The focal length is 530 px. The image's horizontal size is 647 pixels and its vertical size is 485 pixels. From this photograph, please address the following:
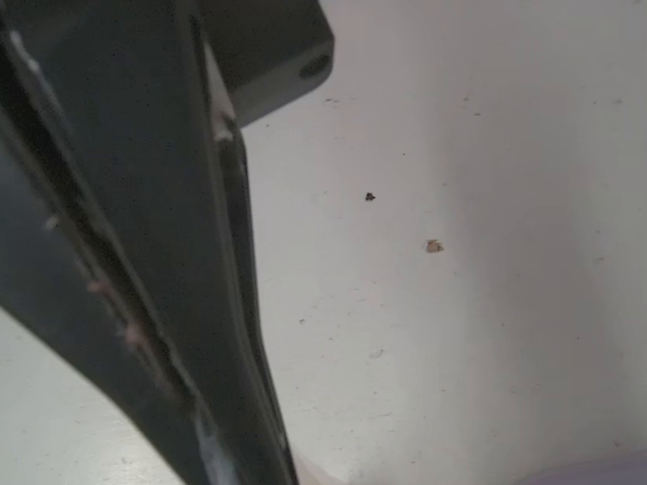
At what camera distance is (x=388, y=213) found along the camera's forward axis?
36.6 cm

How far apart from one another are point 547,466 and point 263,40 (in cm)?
26.5

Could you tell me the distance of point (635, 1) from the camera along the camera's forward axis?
46.6 centimetres

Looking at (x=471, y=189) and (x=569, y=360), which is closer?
(x=569, y=360)

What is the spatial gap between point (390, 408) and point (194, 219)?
250 mm

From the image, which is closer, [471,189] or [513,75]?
[471,189]

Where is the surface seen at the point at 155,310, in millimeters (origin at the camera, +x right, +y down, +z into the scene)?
(-24, 9, 72)

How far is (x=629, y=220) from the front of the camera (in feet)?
1.182

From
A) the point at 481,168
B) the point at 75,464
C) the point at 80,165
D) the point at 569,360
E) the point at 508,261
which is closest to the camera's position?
the point at 80,165

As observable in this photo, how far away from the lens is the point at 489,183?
377mm

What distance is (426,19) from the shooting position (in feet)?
1.526

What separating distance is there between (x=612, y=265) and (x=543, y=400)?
0.095 meters

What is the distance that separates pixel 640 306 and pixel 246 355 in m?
0.315

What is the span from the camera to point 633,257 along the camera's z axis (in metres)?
0.347

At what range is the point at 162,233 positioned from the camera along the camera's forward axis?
0.069 m

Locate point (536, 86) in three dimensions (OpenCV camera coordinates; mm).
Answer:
(148, -99, 422)

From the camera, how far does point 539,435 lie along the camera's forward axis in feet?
0.950

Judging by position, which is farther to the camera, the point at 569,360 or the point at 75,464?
the point at 569,360

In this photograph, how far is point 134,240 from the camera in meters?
0.068

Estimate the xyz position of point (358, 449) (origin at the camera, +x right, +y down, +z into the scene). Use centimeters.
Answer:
(1.8, 10.7, 28.5)

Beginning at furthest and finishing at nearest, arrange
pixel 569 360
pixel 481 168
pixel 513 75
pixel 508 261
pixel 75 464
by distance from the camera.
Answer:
pixel 513 75
pixel 481 168
pixel 508 261
pixel 569 360
pixel 75 464

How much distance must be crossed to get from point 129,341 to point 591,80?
1.398ft

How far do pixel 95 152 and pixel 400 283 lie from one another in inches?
11.32
